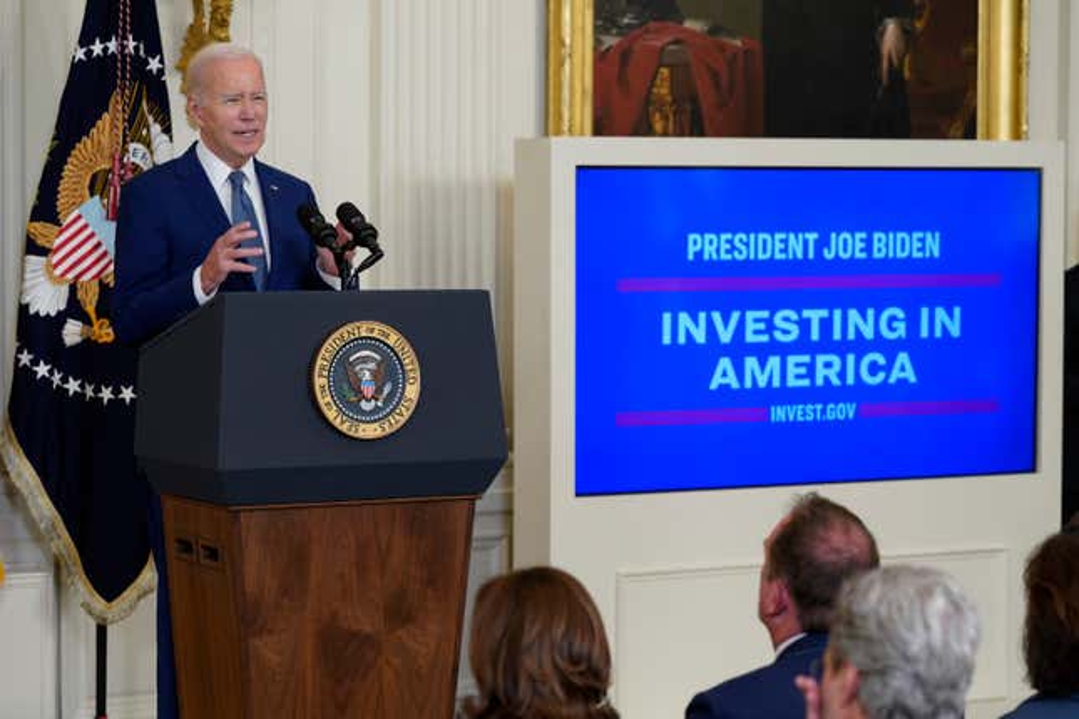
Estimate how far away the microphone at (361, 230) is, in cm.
660.8
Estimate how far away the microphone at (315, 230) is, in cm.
680.3
